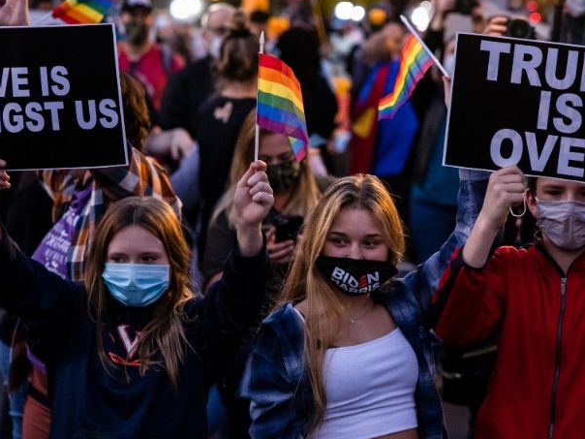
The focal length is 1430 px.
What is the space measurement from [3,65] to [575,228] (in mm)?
1944

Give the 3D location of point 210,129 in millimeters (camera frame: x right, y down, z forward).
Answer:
(-435, -478, 7594)

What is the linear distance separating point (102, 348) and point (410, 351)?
0.98 m

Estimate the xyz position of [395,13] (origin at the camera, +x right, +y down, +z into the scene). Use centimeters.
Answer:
(119, -237, 1643)

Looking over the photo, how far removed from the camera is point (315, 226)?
450 centimetres

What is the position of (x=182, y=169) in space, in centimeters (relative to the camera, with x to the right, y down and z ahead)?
(-60, -28, 782)

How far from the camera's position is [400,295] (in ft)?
14.8

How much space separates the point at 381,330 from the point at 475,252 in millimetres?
416

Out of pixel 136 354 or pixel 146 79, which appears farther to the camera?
pixel 146 79

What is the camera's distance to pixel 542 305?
14.5ft

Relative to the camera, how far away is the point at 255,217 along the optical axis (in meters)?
4.33

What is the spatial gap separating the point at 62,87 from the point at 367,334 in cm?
134

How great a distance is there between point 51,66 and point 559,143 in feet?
5.55

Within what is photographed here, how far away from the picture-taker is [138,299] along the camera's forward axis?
181 inches

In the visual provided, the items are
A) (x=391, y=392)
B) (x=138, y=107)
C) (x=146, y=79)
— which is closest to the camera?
(x=391, y=392)

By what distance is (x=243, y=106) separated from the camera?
7594mm

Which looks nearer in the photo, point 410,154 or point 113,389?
point 113,389

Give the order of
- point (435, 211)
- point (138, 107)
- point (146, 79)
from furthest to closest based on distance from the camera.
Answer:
point (146, 79), point (435, 211), point (138, 107)

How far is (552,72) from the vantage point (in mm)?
4383

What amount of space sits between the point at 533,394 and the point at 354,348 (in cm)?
57

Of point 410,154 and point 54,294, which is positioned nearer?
point 54,294

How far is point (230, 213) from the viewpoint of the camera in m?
6.09

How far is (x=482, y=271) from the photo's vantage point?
4.27m
